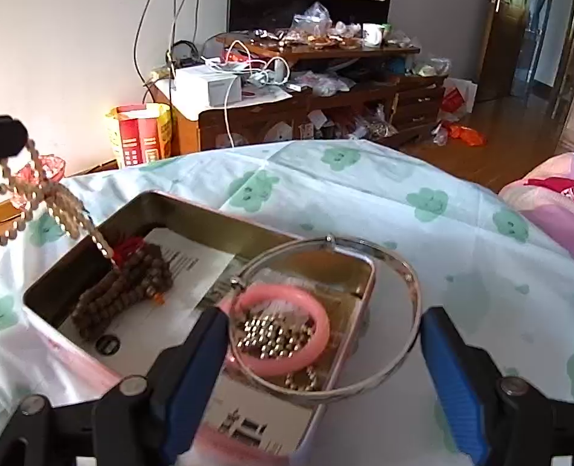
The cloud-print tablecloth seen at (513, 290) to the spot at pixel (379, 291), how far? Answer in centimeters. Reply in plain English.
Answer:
The estimated distance from the spot at pixel (379, 291) to the cloud-print tablecloth seen at (513, 290) is 12.5 centimeters.
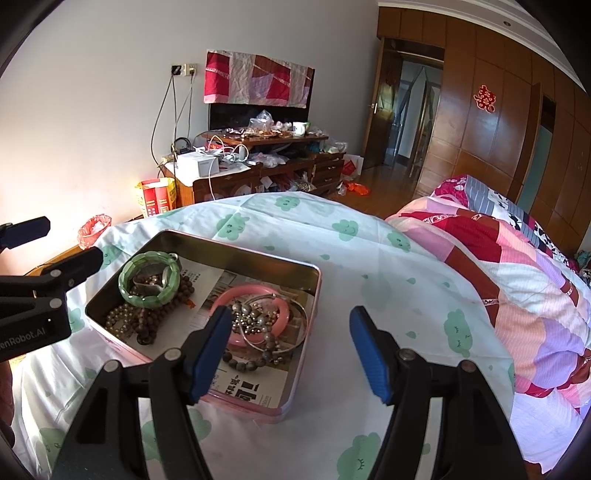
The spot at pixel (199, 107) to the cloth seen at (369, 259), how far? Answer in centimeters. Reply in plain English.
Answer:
The estimated distance from the cloth seen at (369, 259) to the spot at pixel (199, 107) is 145.9 centimeters.
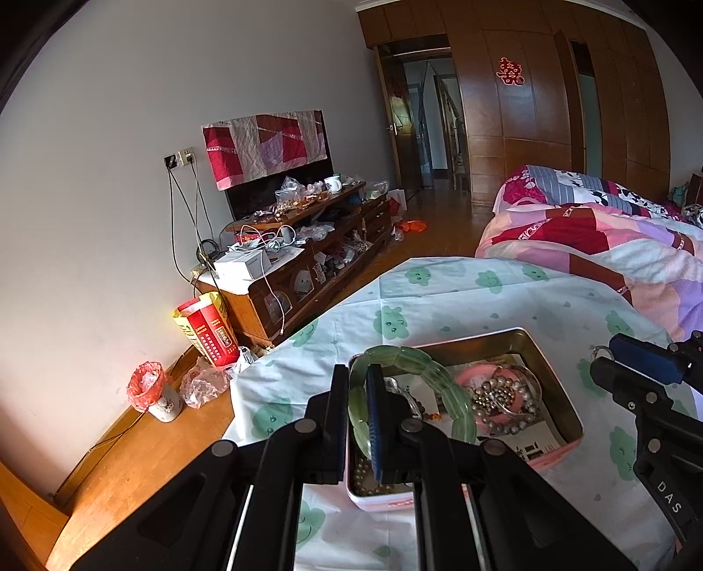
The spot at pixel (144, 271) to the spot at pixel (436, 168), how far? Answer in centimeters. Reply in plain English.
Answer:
The estimated distance from the spot at pixel (436, 168) to the spot at pixel (144, 271) is 492.5 centimeters.
